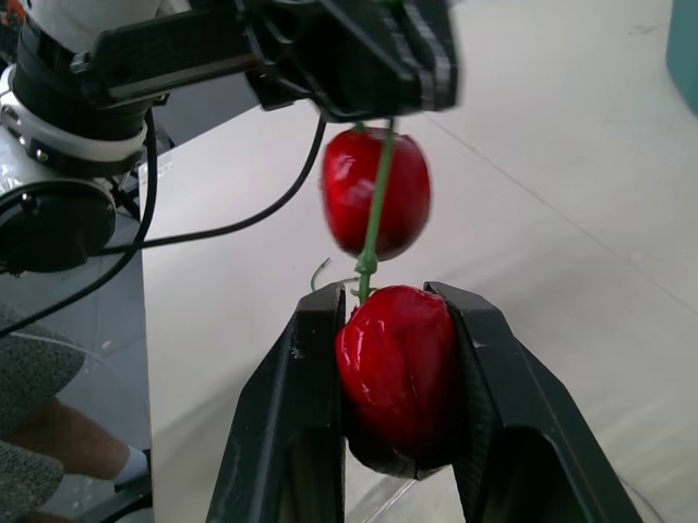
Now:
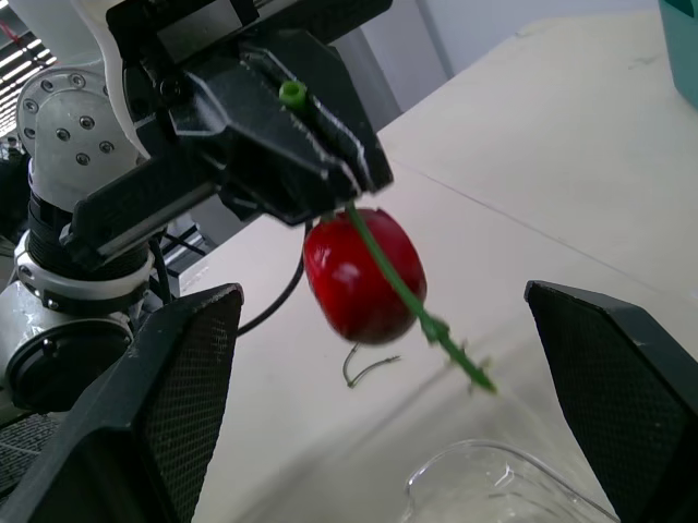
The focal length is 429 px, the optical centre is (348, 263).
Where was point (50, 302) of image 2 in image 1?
[39, 152]
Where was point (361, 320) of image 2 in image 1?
moved
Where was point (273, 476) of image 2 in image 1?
[232, 364]
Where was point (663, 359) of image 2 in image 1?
on the gripper
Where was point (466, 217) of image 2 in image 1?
[448, 150]
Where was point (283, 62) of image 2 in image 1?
out of view
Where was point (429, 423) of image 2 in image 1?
hidden
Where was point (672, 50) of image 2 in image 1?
[676, 22]
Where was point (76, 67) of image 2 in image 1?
out of view
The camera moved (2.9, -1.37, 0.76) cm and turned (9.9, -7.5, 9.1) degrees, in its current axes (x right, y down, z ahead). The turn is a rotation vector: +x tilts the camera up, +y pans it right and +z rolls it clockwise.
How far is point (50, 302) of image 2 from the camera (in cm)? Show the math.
In image 1: (39, 152)
Lens distortion: small
Corrected for the turn = (39, 152) rotated by (-9.9, 7.5, -9.1) degrees = (116, 275)
Disparity in x = 116 − 50 = 66 px
Pixels from centre = 116 − 348 = -232 px
Depth = (focal length × move right − pixels from centre × move ahead) / disparity = (429 × 2.9 − (-232) × 0.76) / 66 = (1244.1 − (-176.32)) / 66 = 1420.42 / 66 = 21.5 cm
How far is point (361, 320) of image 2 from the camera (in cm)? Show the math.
In image 1: it moved, so can't triangulate
Depth by eye ≈ 9.0 cm
